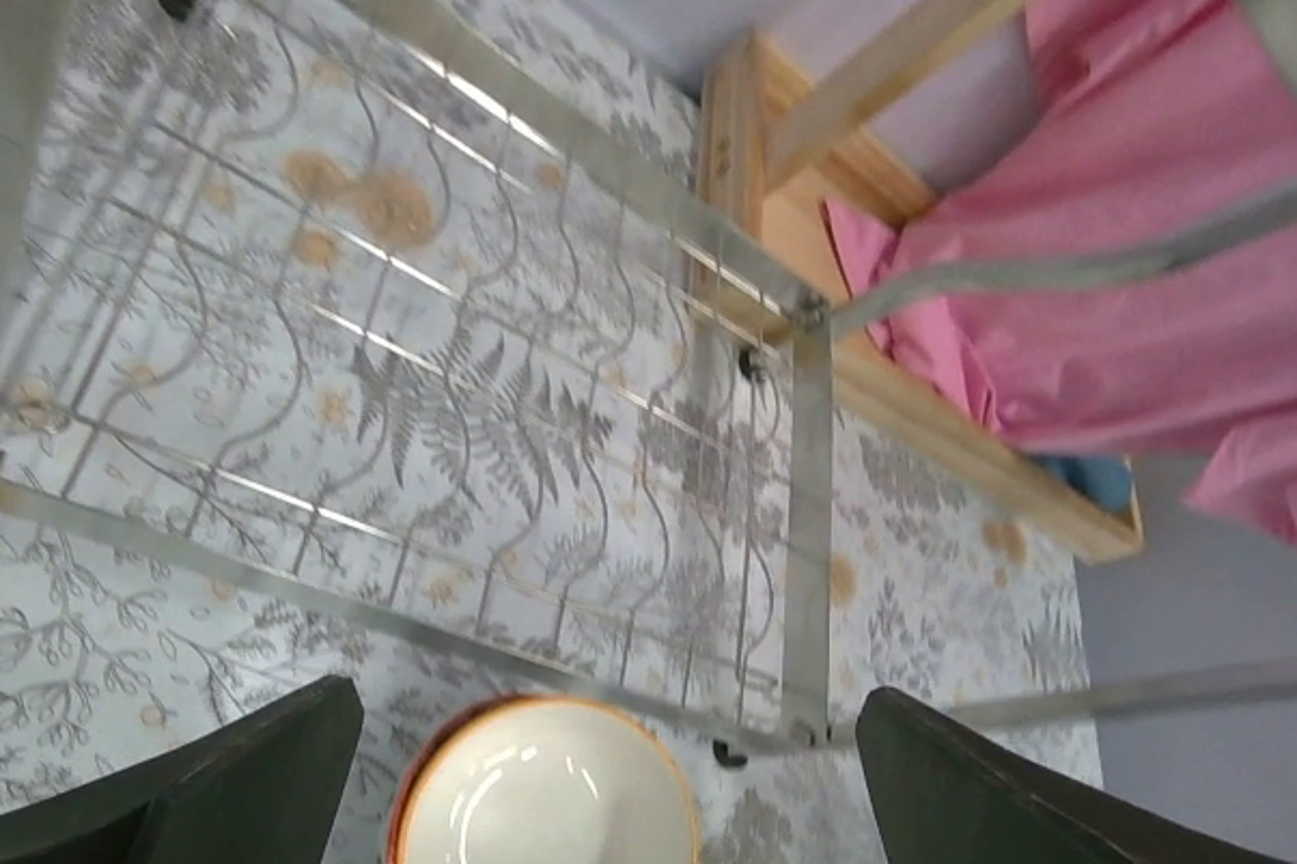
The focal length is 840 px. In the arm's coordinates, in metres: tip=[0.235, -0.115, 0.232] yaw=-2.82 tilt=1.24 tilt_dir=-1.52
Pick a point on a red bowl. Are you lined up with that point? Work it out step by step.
Red bowl: at (466, 716)
Going straight down, the gripper lands at: (232, 702)
Gap right in the picture ≈ 0.069 m
Gap up in the picture ≈ -0.005 m
Picture right, in the arm's axes = (cos(yaw), sin(yaw)) = (cos(-2.82), sin(-2.82)) = (-0.949, -0.316)
Picture up, in the arm's axes = (-sin(yaw), cos(yaw)) = (0.316, -0.949)
Move = gap right * picture right + gap up * picture up = 0.069 * (-0.949, -0.316) + (-0.005) * (0.316, -0.949) = (-0.067, -0.017) m
Target = tip + move = (0.235, -0.115) + (-0.067, -0.017) = (0.168, -0.132) m
Length of the move = sqrt((-0.067)^2 + (-0.017)^2) = 0.069 m
Lined up (within 0.02 m)? 0.069 >= 0.02, so no
